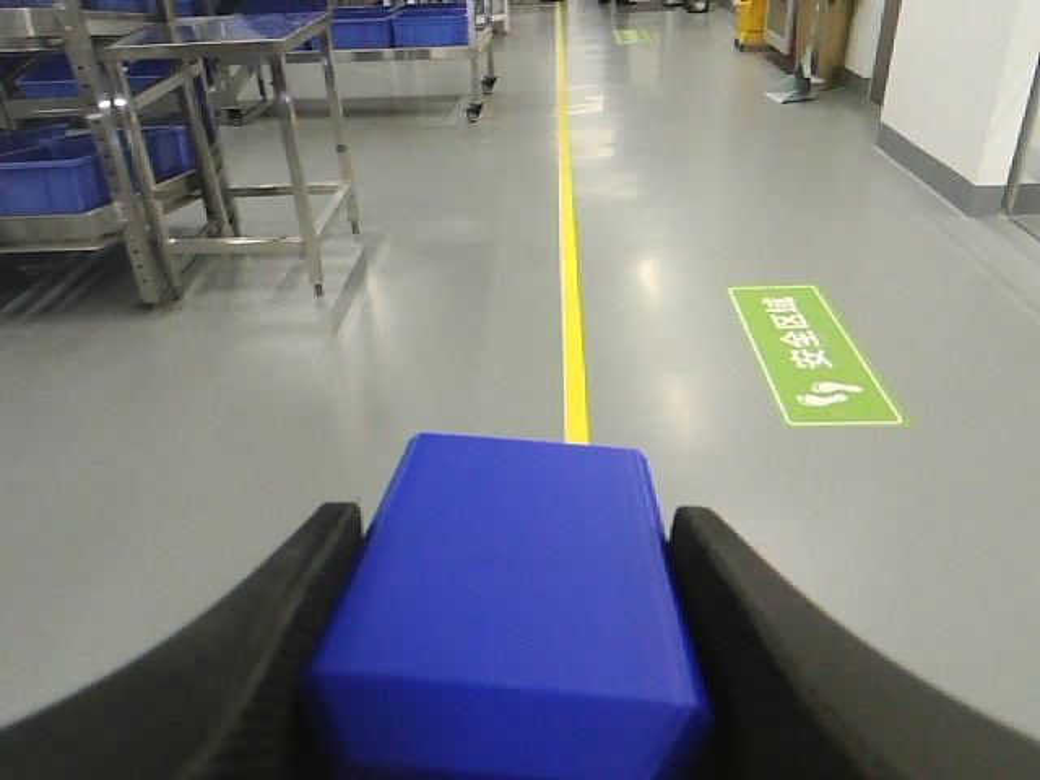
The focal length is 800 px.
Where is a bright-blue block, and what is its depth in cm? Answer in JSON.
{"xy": [507, 641], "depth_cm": 9.2}
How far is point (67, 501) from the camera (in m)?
1.727
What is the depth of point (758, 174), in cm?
347.1
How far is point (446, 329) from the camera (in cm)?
235.7
